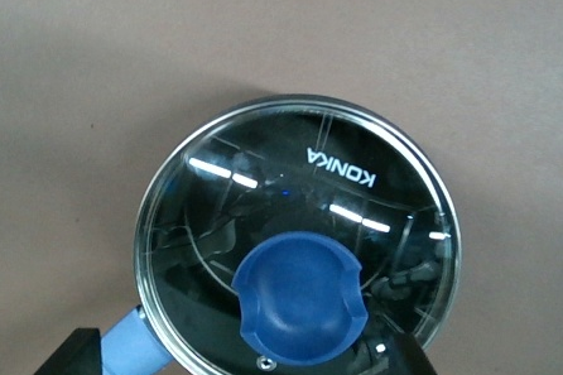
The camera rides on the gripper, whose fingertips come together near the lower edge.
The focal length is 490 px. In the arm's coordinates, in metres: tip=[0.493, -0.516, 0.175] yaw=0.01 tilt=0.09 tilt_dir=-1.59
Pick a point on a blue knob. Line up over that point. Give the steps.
Blue knob: pixel (297, 298)
Where the gripper would land: (252, 301)
Error right in the image ≈ 0.019 m
Error up in the image ≈ 0.000 m
Image right, in the arm's axes = (cos(yaw), sin(yaw)) = (cos(0.01), sin(0.01)) = (1.000, 0.010)
Image up, in the arm's axes = (-sin(yaw), cos(yaw)) = (-0.010, 1.000)
Move = error right × image right + error up × image up = 0.019 × (1.000, 0.010) + 0.000 × (-0.010, 1.000) = (0.019, 0.000) m
New position = tip + move = (0.493, -0.516) + (0.019, 0.000) = (0.512, -0.516) m
Distance to move = √(0.019² + 0.000²) = 0.019 m
Already lined up (within 0.02 m)? 0.019 < 0.02, so yes
